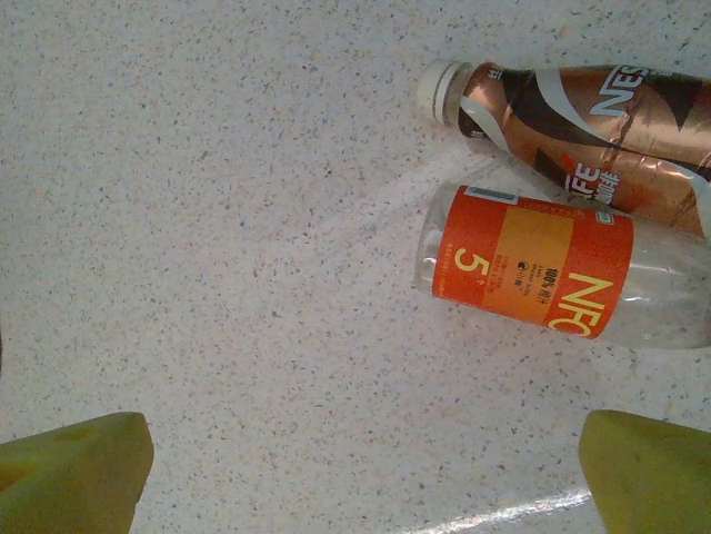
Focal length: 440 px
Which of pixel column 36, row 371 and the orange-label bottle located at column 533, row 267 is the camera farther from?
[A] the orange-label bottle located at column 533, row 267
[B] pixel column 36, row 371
[B]
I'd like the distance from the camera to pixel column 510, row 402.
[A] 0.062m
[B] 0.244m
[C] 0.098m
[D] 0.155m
[B]
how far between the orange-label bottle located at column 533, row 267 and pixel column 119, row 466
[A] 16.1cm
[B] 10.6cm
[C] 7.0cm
[A]
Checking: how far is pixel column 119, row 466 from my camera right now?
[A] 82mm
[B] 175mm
[A]
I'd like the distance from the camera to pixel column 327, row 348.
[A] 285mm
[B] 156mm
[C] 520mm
[A]
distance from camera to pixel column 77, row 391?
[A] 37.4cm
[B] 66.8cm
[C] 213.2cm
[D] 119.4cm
[A]
